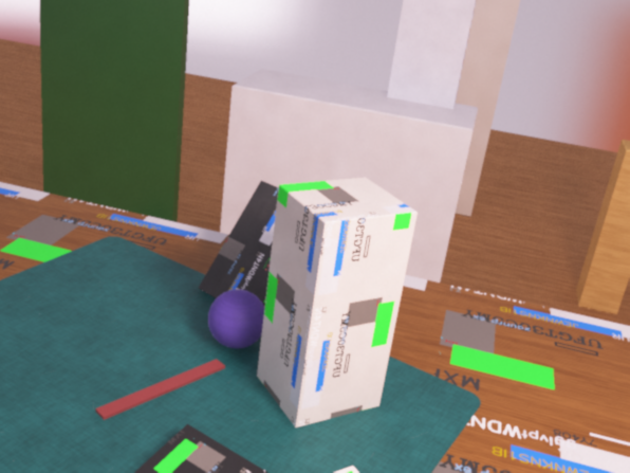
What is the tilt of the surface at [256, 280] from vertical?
around 39 degrees

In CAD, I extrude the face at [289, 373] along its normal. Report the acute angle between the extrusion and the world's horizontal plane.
around 0 degrees

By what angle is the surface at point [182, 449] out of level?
around 10 degrees

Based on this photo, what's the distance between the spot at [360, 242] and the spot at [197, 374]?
around 0.248 metres

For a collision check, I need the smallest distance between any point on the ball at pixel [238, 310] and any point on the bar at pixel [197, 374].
around 0.019 metres

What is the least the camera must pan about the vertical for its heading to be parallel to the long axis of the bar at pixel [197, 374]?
around 42 degrees

